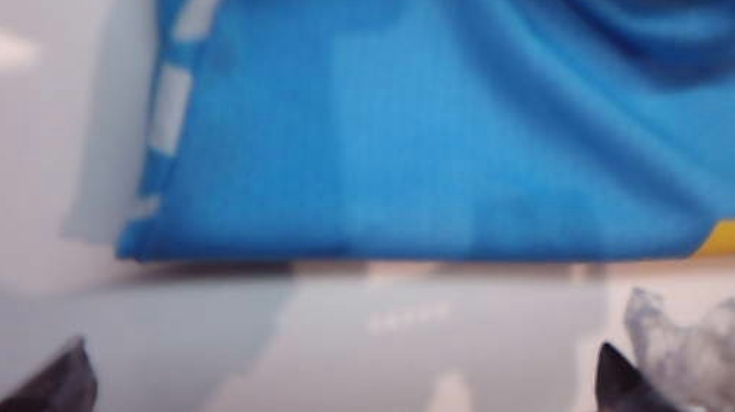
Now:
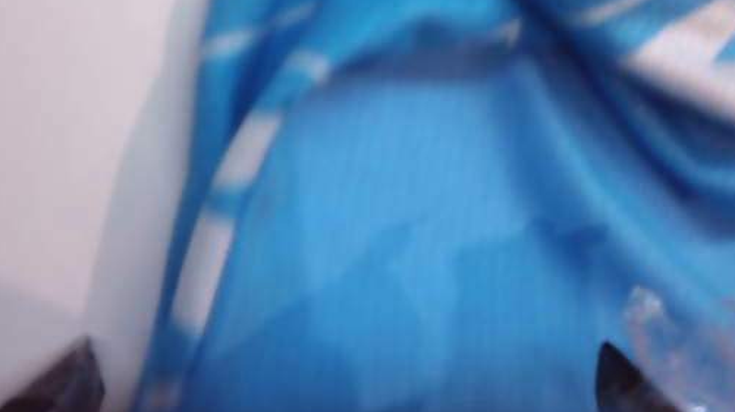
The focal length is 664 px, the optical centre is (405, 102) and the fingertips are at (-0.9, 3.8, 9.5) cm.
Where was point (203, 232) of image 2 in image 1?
[166, 79]
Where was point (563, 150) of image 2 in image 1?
[502, 16]
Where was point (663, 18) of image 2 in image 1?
out of view
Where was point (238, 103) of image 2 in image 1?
out of view
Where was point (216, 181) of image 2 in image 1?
[172, 38]
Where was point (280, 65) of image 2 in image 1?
out of view
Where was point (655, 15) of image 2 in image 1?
out of view
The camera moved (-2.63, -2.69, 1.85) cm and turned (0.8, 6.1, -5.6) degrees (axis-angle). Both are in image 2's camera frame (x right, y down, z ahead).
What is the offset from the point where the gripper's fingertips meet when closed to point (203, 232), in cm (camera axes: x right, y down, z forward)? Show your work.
Same point in image 1: (166, 79)
Lens distortion: small
Without the rotation = (166, 79) rotated by (-0.8, -6.1, 5.6) degrees = (86, 60)
Disparity in y = 60 - 232 = -172 px
Pixels from centre = 60 - 102 = -42 px
Depth = (focal length * move down - pixels from centre * move ahead) / disparity = (664 * (-2.69) - (-42) * 1.85) / (-172) = (-1786.16 - (-77.7)) / (-172) = -1708.46 / (-172) = 9.9 cm
Right of the camera = (x - centre x) * depth / focal length = (203 - 405) * 9.9 / 664 = -3.0 cm
Down from the camera = (y - centre y) * depth / focal length = (232 - 102) * 9.9 / 664 = 1.9 cm
Offset = (right, down, depth) - fingertips = (-3.0, 1.9, 9.9) - (-0.9, 3.8, 9.5) = (-2.1, -1.9, 0.4) cm
Would the fingertips close on that exact spot? maybe
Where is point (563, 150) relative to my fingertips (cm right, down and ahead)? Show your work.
Same point in image 1: (502, 16)
Lens distortion: small
Without the rotation = (502, 16) rotated by (-0.8, -6.1, 5.6) degrees = (438, 33)
Disparity in x = 438 - 563 = -125 px
Pixels from centre = 438 - 405 = 33 px
Depth = (focal length * move right - pixels from centre * move ahead) / disparity = (664 * (-2.63) - 33 * 1.85) / (-125) = (-1746.32 - 61.05) / (-125) = -1807.37 / (-125) = 14.5 cm
Right of the camera = (x - centre x) * depth / focal length = (563 - 405) * 14.5 / 664 = 3.5 cm
Down from the camera = (y - centre y) * depth / focal length = (150 - 102) * 14.5 / 664 = 1.0 cm
Offset = (right, down, depth) - fingertips = (3.5, 1.0, 14.5) - (-0.9, 3.8, 9.5) = (4.4, -2.8, 5.0) cm
Would the fingertips close on that exact spot? no
